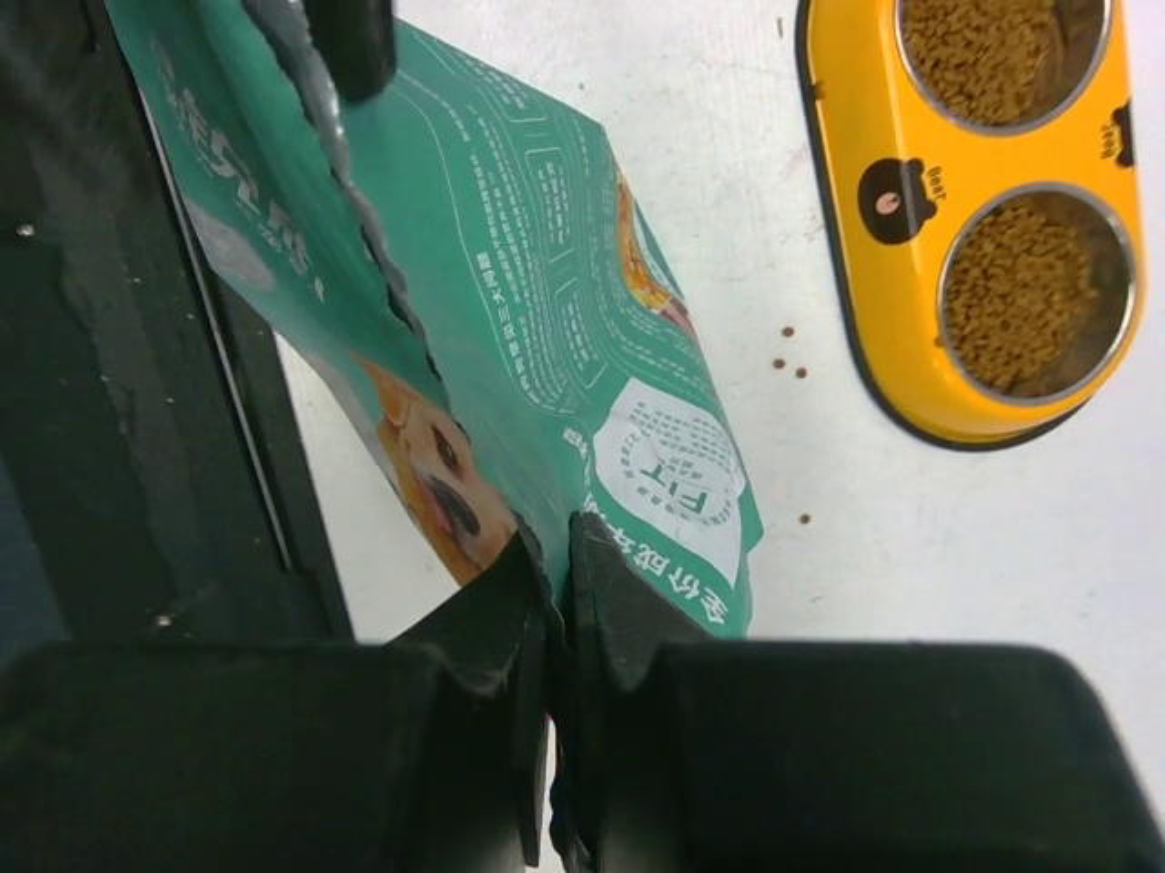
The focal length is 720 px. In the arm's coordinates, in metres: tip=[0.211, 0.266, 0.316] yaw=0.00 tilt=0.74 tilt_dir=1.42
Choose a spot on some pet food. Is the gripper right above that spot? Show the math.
Pet food: pixel (1020, 293)
Where the gripper would land: (507, 396)
Gap right in the image ≈ 0.321 m
Gap up in the image ≈ 0.066 m
Image right, in the arm's axes = (cos(yaw), sin(yaw)) = (cos(0.00), sin(0.00)) = (1.000, 0.000)
Image up, in the arm's axes = (-sin(yaw), cos(yaw)) = (0.000, 1.000)
Move = gap right * image right + gap up * image up = 0.321 * (1.000, 0.000) + 0.066 * (0.000, 1.000) = (0.321, 0.066) m
New position = tip + move = (0.211, 0.266) + (0.321, 0.066) = (0.532, 0.332) m
Length of the move = sqrt(0.321^2 + 0.066^2) = 0.328 m
Lined up (within 0.02 m)? 0.328 >= 0.02, so no
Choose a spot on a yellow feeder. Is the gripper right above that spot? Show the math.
Yellow feeder: pixel (847, 110)
Where the gripper would land: (507, 396)
Gap right in the image ≈ 0.209 m
Gap up in the image ≈ 0.177 m
Image right, in the arm's axes = (cos(yaw), sin(yaw)) = (cos(0.00), sin(0.00)) = (1.000, 0.000)
Image up, in the arm's axes = (-sin(yaw), cos(yaw)) = (0.000, 1.000)
Move = gap right * image right + gap up * image up = 0.209 * (1.000, 0.000) + 0.177 * (0.000, 1.000) = (0.209, 0.177) m
New position = tip + move = (0.211, 0.266) + (0.209, 0.177) = (0.420, 0.443) m
Length of the move = sqrt(0.209^2 + 0.177^2) = 0.274 m
Lined up (within 0.02 m)? 0.274 >= 0.02, so no
